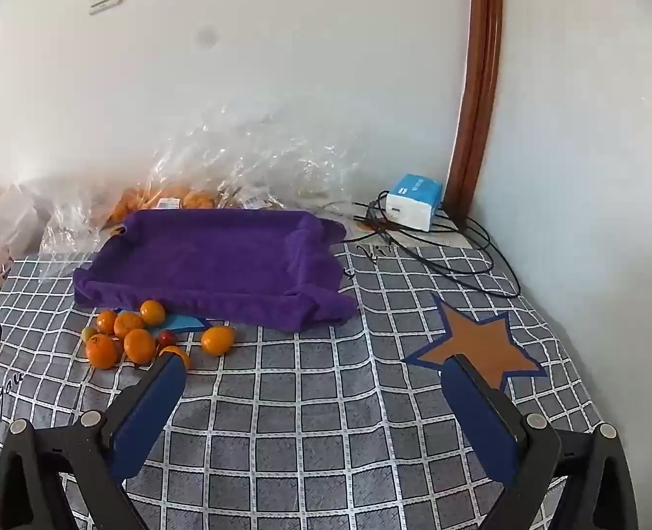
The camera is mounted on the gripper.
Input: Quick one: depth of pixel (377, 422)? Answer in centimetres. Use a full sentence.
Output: Looking through the camera, pixel (377, 422) is about 24.7 centimetres away.
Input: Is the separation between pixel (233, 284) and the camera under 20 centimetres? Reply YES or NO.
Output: NO
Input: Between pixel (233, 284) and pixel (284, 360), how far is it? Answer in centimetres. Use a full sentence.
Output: The straight-line distance between pixel (284, 360) and pixel (233, 284) is 14.0 centimetres.
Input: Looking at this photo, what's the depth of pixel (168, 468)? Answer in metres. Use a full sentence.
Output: Pixel (168, 468) appears at a camera distance of 0.200 metres.
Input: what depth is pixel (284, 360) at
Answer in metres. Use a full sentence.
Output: Pixel (284, 360) sits 0.312 metres from the camera.
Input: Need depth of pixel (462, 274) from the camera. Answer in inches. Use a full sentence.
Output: Relative to the camera, pixel (462, 274) sits at a depth of 17.7 inches.
